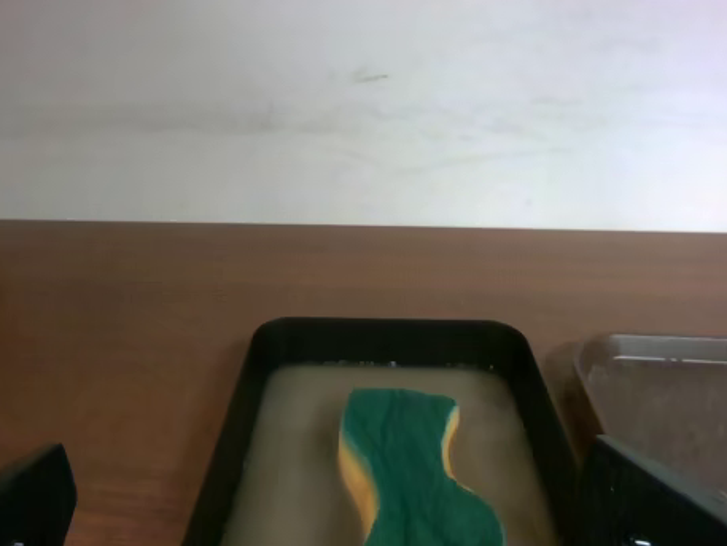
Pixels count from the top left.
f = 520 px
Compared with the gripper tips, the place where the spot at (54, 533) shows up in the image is lower.
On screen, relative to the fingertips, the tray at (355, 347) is higher.
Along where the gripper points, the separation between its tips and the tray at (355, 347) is 25 centimeters.
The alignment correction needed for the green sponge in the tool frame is 5 centimeters right and 13 centimeters down.
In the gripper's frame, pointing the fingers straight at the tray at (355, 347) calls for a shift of 2 centimeters right and 14 centimeters down.
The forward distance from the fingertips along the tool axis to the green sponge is 9 centimeters.
